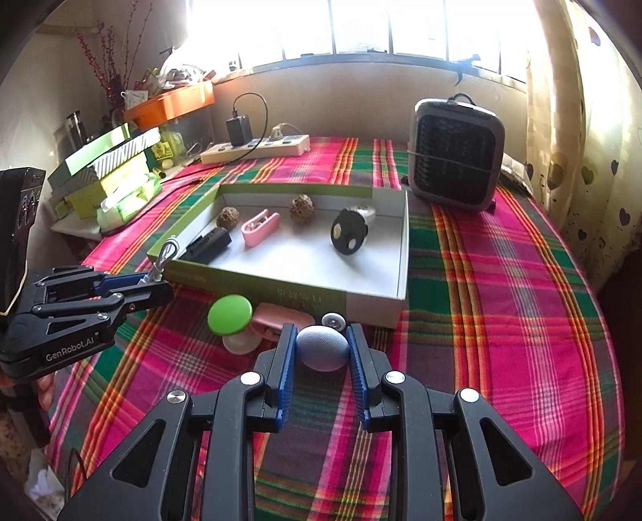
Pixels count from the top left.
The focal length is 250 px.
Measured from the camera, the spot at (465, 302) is eighteen centimetres away.
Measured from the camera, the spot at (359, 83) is forty-seven centimetres away.
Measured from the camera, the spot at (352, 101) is fifty-one centimetres away.
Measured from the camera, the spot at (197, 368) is sixteen centimetres away.
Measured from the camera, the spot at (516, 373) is thirteen centimetres away.
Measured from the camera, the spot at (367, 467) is eleven centimetres away.
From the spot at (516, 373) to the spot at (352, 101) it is sixty-three centimetres.
